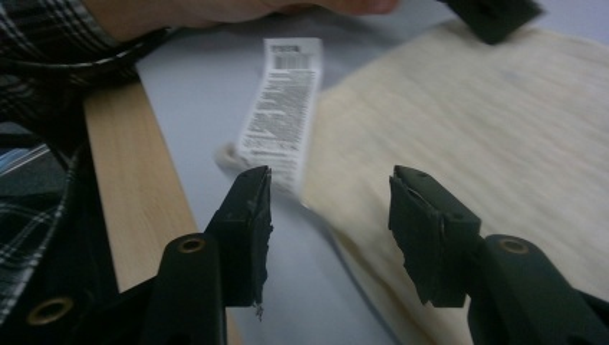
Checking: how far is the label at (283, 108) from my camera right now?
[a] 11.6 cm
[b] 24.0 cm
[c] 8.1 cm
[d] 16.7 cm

[d] 16.7 cm

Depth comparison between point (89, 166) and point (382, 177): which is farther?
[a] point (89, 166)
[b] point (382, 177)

[a] point (89, 166)

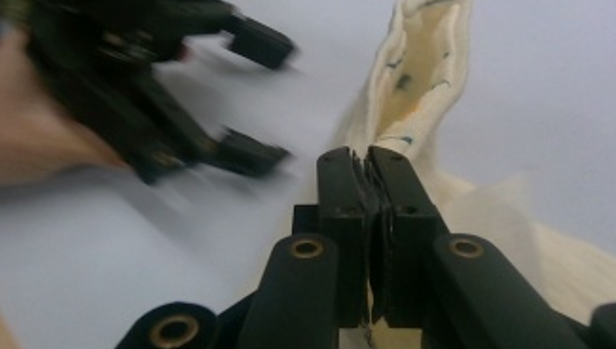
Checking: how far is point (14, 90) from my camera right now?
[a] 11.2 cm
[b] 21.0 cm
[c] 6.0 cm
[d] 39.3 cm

[b] 21.0 cm

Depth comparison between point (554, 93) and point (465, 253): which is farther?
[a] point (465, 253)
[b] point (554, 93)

[b] point (554, 93)

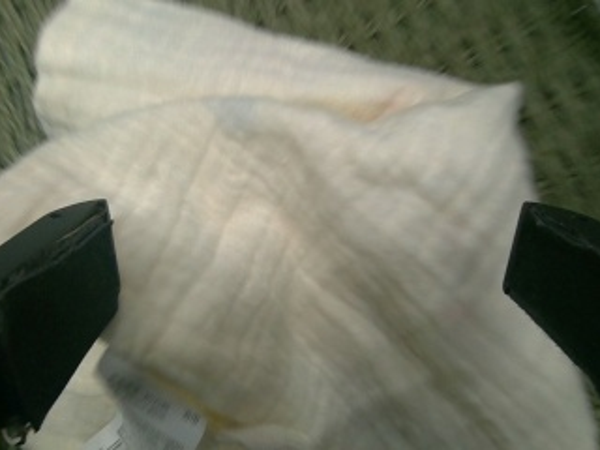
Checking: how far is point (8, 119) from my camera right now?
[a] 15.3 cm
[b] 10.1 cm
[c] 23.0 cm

[a] 15.3 cm

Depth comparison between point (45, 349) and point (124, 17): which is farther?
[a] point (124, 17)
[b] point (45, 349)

[a] point (124, 17)

